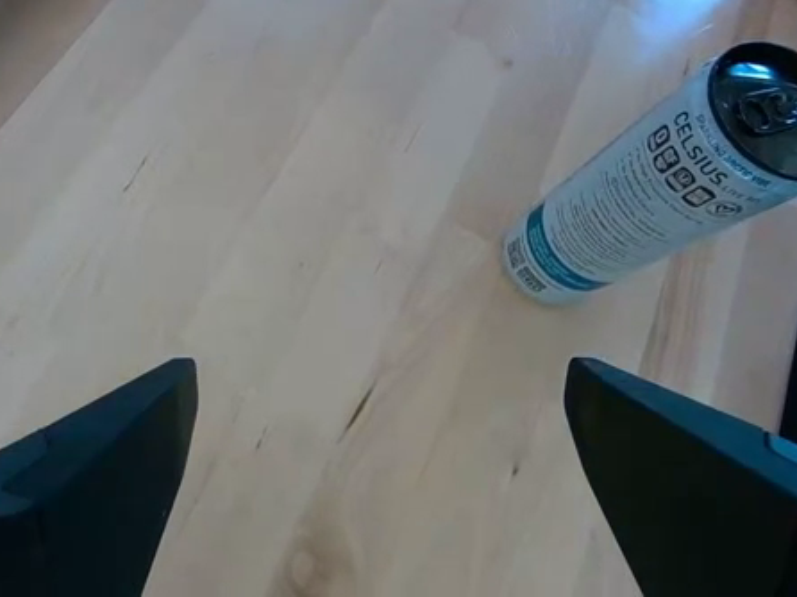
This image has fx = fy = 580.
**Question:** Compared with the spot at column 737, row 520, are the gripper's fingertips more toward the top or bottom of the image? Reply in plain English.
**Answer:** The gripper's fingertips are closer to the top edge than the spot at column 737, row 520.

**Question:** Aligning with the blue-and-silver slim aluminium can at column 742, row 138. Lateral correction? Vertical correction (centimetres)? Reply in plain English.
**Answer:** Needs 12.9cm to the right and 3.5cm up to point at the blue-and-silver slim aluminium can.

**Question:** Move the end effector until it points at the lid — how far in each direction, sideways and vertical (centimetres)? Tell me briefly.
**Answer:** Roughly 14.6cm to the right and 4.6cm up.

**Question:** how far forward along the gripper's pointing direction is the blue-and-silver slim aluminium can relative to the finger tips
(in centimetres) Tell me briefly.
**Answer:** 9.8cm in the pointing direction.

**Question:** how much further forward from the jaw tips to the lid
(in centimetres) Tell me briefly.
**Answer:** 10.9cm more.

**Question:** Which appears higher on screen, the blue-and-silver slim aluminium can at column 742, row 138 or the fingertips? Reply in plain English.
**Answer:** In the image, the blue-and-silver slim aluminium can at column 742, row 138 appears higher than the fingertips.

